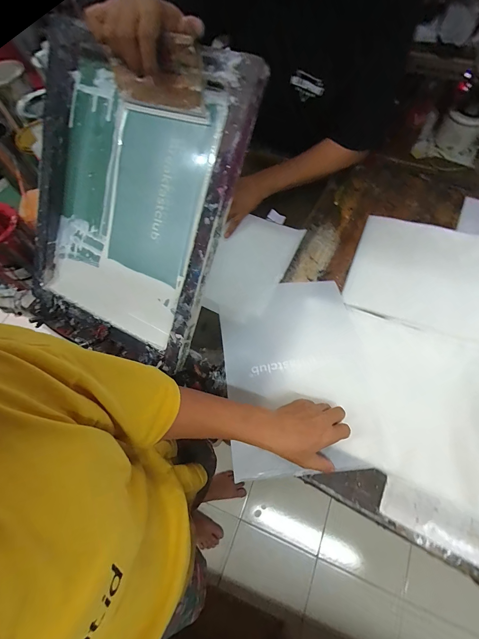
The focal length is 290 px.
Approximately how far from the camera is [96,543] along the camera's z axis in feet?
0.66

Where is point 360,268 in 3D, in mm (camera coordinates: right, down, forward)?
(259, -110, 619)

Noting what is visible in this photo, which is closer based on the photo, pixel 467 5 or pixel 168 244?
pixel 168 244

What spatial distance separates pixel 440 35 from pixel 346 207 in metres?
0.90

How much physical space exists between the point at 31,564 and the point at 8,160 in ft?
2.89

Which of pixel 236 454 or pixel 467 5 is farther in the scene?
pixel 467 5

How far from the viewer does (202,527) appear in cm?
108.3

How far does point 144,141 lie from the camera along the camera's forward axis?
0.47m

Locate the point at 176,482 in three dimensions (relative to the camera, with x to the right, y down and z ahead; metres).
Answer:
(-0.096, 0.250, 0.444)

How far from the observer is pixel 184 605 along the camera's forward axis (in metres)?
0.59

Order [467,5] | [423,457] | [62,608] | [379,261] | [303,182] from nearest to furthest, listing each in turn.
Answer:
[62,608], [423,457], [379,261], [303,182], [467,5]

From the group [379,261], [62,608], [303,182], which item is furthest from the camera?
[303,182]

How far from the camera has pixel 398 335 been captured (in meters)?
0.52

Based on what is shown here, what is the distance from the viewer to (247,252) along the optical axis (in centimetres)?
64.2

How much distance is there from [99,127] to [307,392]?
22.76 inches

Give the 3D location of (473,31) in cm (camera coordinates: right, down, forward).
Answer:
(79.5, -97.9, 98.5)

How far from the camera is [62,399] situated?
22.3cm

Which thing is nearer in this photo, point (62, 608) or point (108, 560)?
point (62, 608)

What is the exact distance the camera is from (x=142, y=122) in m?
0.46

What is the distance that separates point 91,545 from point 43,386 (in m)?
0.11

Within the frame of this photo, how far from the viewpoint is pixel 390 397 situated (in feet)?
1.55

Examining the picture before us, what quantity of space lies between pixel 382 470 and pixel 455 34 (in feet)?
4.76

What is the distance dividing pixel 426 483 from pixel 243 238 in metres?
0.55
